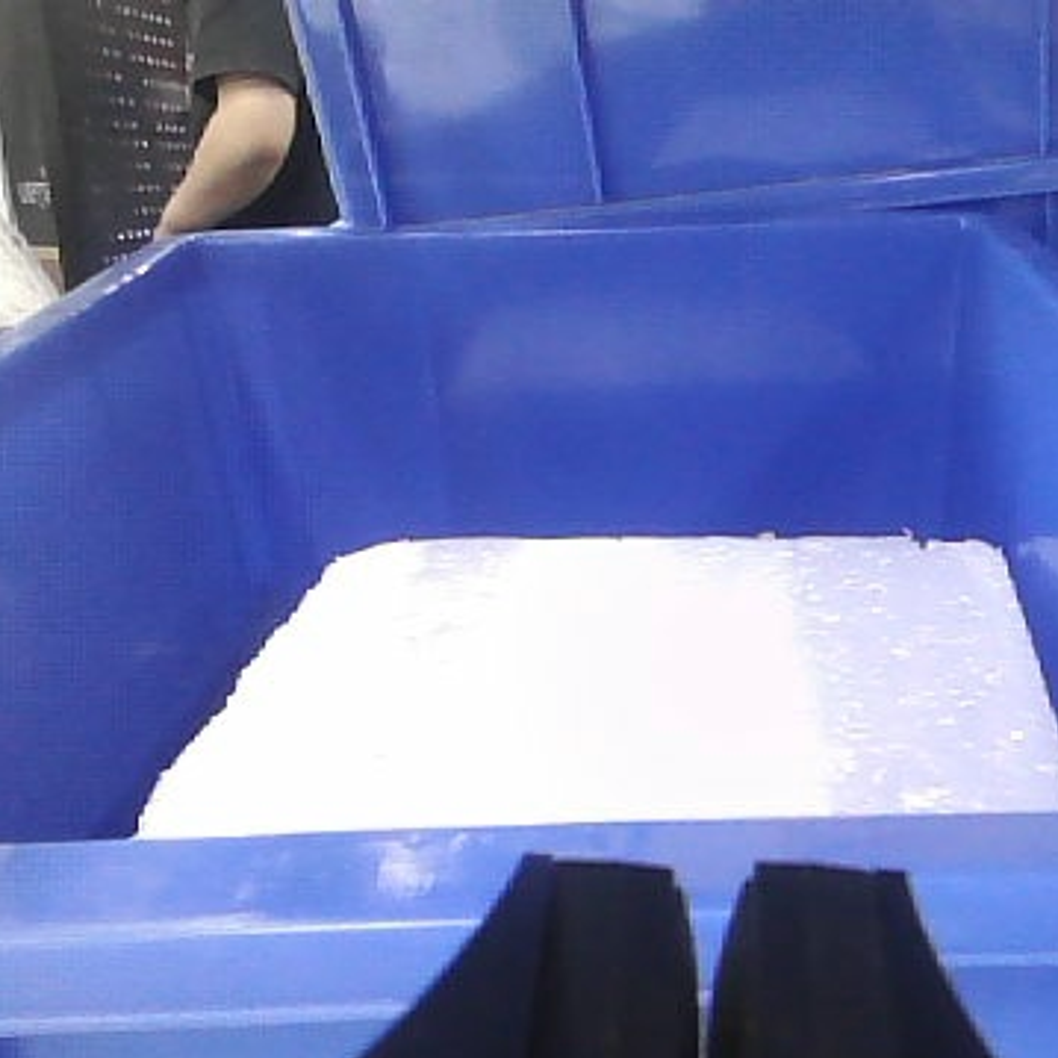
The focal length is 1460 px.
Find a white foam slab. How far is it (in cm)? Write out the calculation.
Pixel: (452, 679)
Endpoints: (235, 691), (1039, 666)
Apparent size = √((1039 − 235)² + (691 − 666)²) = 804 px
Real size ≈ 24.3 cm
Depth = focal length × real size ÷ apparent size = 1460 × 24.3 ÷ 804 = 44.1 cm
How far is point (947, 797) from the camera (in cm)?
37.8
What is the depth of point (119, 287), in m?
0.55
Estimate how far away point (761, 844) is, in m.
0.20
